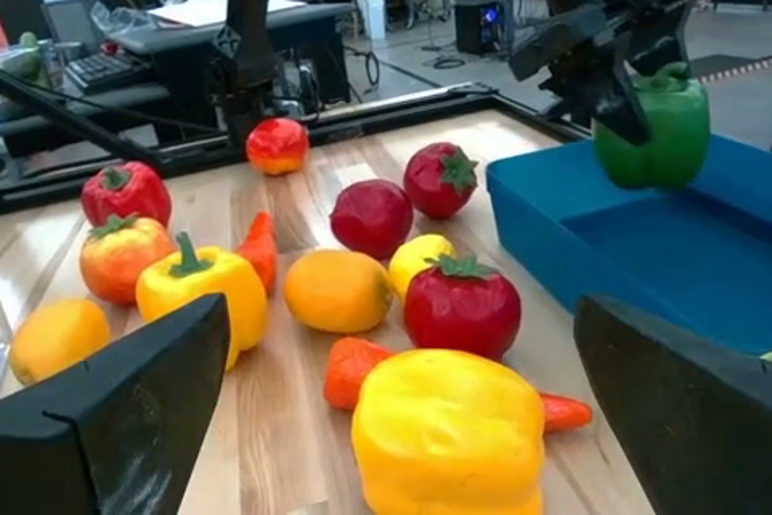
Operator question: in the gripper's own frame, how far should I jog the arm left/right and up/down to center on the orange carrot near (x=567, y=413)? 95 mm to the right, then 121 mm down.
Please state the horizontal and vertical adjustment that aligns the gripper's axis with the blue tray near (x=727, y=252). 263 mm to the right, then 92 mm down.
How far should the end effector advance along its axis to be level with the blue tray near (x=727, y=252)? 257 mm.
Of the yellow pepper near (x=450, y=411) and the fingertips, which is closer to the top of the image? The fingertips.
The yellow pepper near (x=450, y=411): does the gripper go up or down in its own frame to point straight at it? Down.
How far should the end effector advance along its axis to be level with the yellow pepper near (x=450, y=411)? 74 mm.
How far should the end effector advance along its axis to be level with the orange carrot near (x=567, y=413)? 116 mm.
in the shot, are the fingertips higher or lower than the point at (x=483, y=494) Higher.
